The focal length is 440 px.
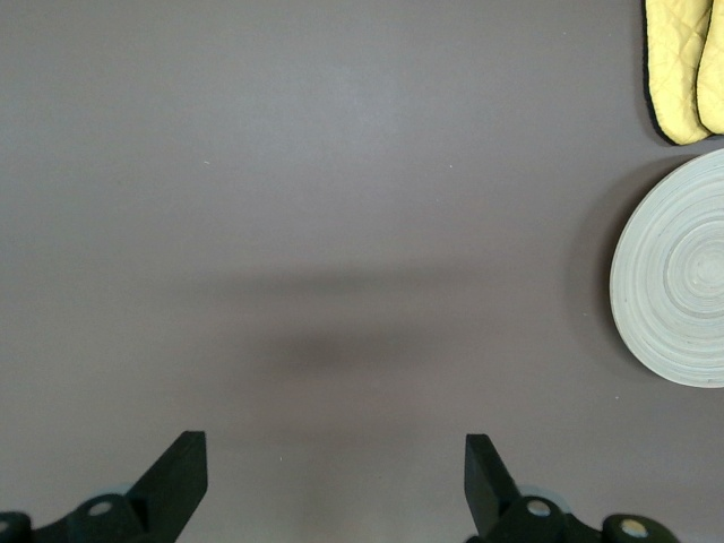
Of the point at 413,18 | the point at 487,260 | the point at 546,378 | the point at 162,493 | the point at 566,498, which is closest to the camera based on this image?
the point at 162,493

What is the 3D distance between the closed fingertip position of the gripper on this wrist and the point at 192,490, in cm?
5.2

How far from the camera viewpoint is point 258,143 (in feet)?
1.63

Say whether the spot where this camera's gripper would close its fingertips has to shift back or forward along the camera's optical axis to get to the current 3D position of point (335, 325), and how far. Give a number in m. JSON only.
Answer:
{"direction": "forward", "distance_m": 0.380}

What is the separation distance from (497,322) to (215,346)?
35.5 centimetres

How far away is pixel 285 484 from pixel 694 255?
1.973 ft

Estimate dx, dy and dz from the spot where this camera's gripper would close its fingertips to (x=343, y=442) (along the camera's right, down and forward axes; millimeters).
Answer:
(-19, 158, 415)

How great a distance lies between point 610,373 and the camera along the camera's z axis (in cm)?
58.1

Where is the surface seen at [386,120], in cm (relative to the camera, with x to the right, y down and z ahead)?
(2.4, -17.8, 49.9)

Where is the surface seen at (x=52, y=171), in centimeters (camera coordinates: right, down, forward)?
(-35.4, -11.9, 49.1)

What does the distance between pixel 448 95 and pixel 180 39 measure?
30.1 centimetres

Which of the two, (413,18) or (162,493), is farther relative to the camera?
(413,18)

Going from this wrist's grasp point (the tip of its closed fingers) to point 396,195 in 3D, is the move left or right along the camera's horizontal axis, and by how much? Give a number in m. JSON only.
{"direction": "right", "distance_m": 0.047}

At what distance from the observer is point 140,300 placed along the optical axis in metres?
0.53

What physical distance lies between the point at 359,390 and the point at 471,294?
0.19 metres

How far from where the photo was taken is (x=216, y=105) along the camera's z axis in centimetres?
48.6

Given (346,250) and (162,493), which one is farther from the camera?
(346,250)

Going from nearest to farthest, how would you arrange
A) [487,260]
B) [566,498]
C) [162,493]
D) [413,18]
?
[162,493] → [413,18] → [487,260] → [566,498]

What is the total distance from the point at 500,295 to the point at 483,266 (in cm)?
4.5

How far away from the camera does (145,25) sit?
0.47 meters

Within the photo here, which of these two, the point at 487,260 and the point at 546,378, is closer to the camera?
the point at 487,260

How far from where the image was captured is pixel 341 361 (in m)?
0.56

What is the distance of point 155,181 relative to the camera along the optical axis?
19.66 inches

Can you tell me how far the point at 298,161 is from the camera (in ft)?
1.65

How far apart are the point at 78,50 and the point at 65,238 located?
20.7cm

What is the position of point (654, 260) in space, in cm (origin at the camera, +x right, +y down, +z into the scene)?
(35.2, -1.9, 52.9)

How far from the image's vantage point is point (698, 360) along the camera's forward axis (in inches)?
21.94
